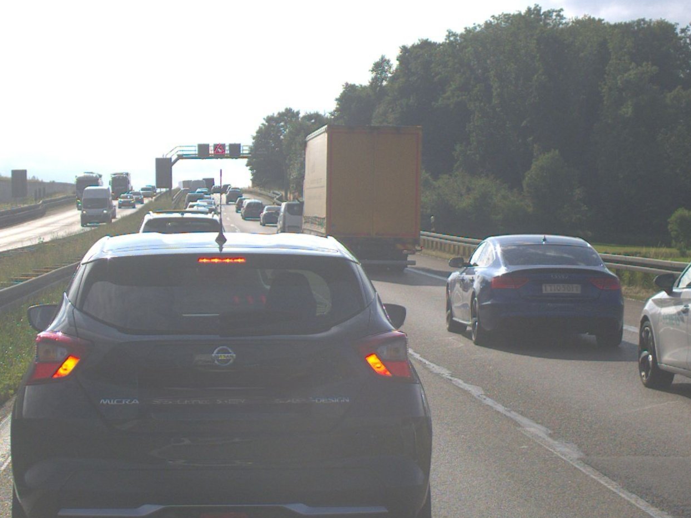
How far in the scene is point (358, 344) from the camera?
7498mm

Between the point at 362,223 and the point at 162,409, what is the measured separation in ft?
144

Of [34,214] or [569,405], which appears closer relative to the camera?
[34,214]

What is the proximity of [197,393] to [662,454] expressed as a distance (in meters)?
6.06

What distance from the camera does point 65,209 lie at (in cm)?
745

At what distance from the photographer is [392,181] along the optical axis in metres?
51.0

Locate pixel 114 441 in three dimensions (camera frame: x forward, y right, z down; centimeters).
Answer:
(738, -90, 71)

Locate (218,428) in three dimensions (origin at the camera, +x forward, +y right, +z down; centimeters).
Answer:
(732, -49, 65)

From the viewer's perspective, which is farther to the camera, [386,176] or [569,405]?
[386,176]

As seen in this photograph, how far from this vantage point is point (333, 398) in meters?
7.65

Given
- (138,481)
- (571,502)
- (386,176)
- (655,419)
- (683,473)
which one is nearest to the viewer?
(138,481)

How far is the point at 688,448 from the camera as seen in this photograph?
1313cm

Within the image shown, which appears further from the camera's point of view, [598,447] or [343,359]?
[598,447]

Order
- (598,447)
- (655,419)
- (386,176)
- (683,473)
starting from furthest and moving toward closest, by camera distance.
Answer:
(386,176) > (655,419) > (598,447) > (683,473)

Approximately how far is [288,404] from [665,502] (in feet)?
12.3

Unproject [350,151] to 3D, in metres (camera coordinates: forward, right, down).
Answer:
(50.94, 0.13, -2.85)

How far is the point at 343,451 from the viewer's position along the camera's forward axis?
746cm

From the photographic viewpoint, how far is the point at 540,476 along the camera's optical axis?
37.7 feet

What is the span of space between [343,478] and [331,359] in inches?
18.5

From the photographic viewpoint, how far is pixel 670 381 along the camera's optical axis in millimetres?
17593

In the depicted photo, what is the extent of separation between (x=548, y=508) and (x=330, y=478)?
9.80 feet

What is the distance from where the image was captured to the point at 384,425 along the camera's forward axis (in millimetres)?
7507

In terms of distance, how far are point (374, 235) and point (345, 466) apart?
143 ft
